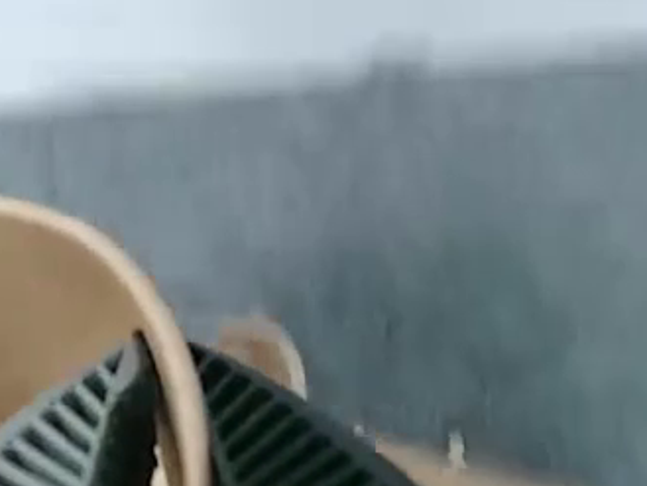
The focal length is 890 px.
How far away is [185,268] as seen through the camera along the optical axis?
1.272 feet

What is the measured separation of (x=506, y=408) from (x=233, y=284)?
12.3 centimetres

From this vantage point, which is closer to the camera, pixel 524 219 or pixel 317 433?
pixel 317 433

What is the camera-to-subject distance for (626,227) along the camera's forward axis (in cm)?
39.2

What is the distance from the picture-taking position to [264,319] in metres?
0.38

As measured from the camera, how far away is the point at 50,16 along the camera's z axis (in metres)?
0.42

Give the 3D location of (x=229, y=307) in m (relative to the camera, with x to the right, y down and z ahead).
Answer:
(-0.041, 0.028, 0.380)

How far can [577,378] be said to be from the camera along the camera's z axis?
0.37m

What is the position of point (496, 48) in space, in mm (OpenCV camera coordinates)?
(82, -93, 432)

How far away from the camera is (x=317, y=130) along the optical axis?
41.6cm

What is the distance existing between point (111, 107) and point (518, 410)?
233 mm

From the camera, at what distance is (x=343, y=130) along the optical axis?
1.363ft

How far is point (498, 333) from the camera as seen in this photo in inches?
14.73

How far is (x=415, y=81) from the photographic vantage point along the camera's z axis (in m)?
0.43

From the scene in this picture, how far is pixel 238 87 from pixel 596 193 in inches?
6.72

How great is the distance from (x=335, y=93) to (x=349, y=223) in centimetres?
6.9

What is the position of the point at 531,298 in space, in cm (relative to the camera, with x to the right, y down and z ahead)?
(8.6, 2.3, 38.0)

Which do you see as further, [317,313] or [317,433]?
[317,313]

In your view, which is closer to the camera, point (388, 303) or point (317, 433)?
point (317, 433)

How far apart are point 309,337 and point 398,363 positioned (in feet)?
0.12

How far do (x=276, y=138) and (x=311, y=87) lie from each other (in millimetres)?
32
